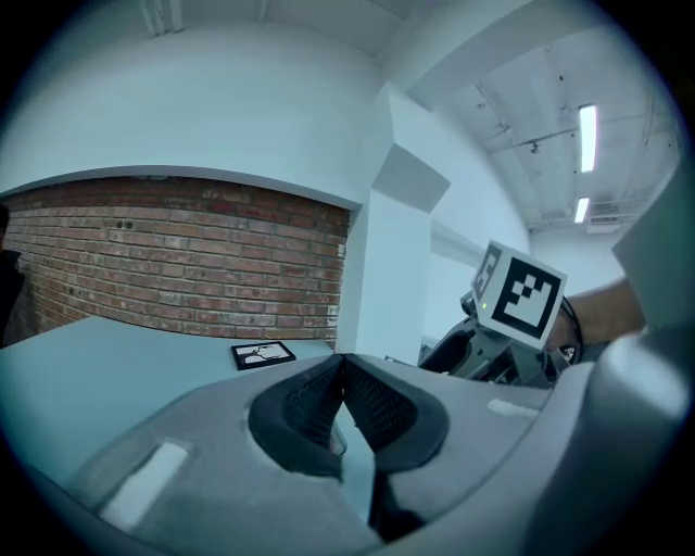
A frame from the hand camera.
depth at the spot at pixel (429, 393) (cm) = 5.7
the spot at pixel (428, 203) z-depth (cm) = 79.3
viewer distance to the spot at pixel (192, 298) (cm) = 53.9
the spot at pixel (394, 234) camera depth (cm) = 73.3
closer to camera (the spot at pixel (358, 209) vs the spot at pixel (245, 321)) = spot at pixel (245, 321)
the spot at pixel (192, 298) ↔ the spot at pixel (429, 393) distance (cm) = 83.0
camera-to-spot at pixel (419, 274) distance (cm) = 80.7
